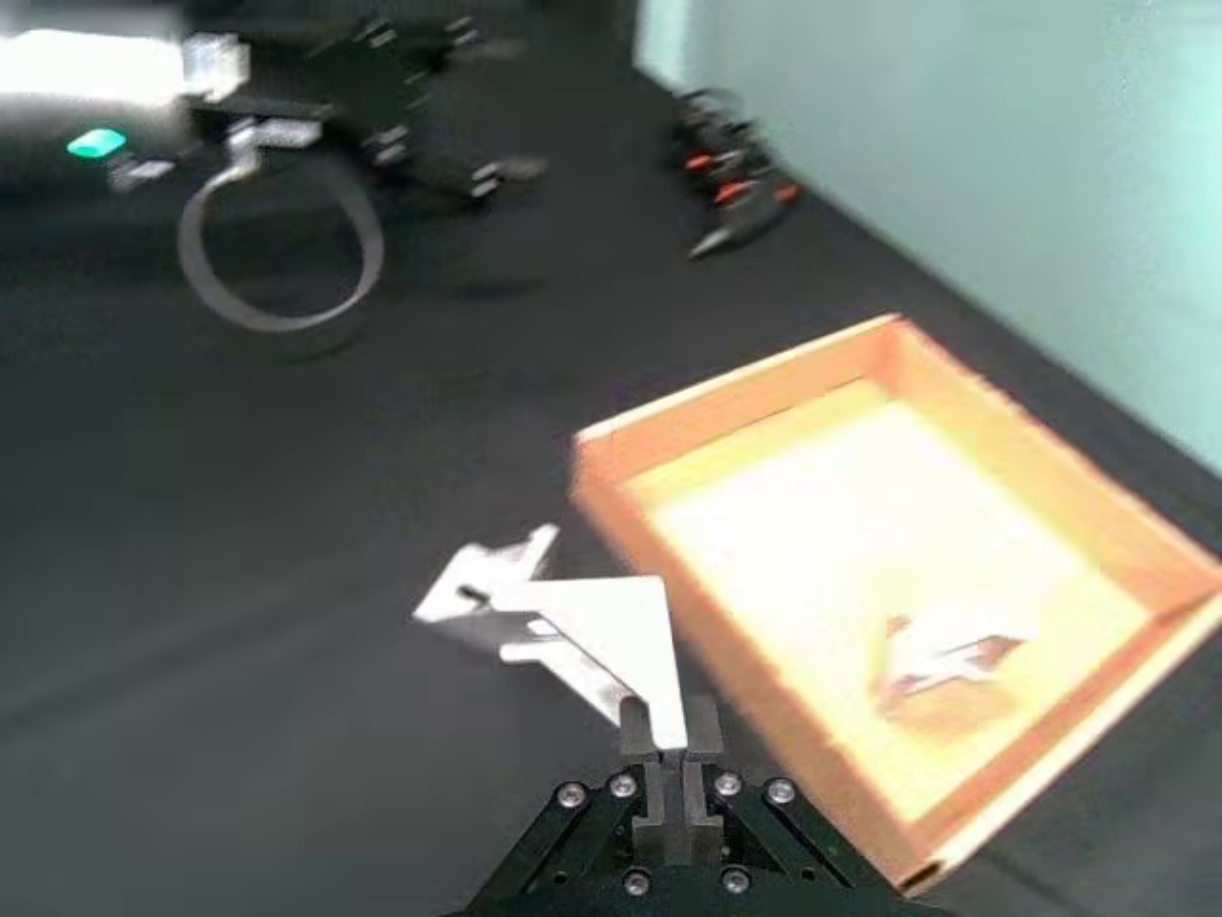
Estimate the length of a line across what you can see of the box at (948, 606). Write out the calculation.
Real size ≈ 20.1 cm
Endpoints: (737, 371), (1081, 754)
Apparent size = √((1081 - 737)² + (754 - 371)²) = 515 px
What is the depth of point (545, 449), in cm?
36.0
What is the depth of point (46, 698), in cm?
25.3
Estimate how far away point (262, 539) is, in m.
0.30
